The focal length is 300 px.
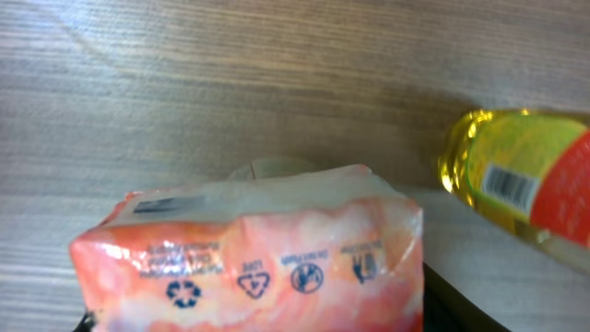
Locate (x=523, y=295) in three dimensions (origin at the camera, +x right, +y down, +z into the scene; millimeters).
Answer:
(180, 102, 234)

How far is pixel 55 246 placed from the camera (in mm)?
200

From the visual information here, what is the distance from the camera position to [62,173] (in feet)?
0.61

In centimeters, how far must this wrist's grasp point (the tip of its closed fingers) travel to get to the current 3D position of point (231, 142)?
11.3

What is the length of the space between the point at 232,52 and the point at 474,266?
22.8 centimetres

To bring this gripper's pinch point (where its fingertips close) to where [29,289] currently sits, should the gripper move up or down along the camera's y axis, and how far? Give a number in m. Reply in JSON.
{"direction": "down", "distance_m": 0.052}

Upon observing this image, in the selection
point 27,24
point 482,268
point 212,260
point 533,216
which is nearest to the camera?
point 212,260

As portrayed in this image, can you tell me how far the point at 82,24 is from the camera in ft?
0.55

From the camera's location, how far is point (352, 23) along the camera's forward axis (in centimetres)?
17.6

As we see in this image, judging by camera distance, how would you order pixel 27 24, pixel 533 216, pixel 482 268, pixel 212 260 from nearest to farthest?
pixel 212 260, pixel 533 216, pixel 27 24, pixel 482 268

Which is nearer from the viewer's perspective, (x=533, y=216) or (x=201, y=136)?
(x=533, y=216)

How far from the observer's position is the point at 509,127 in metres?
0.16

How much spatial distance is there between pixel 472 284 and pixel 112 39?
298mm

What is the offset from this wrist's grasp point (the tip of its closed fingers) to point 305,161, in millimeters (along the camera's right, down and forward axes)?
(7, -37, 100)

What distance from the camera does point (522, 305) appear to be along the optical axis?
0.24 m

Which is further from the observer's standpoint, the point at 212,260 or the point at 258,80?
the point at 258,80

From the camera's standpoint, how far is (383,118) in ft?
0.63

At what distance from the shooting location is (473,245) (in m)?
0.22

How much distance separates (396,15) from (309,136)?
0.289ft

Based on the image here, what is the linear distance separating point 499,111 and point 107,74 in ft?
0.78

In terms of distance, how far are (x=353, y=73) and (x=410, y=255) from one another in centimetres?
14.8

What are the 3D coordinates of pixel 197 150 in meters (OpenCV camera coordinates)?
(-0.062, -0.010, 0.189)

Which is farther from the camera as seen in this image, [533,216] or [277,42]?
[277,42]

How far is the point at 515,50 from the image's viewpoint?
0.18 metres

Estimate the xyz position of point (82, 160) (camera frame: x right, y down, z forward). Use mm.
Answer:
(-134, -4, 186)

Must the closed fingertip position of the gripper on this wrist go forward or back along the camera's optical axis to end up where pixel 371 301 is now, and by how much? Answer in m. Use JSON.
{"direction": "back", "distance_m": 0.040}

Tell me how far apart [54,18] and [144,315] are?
191mm
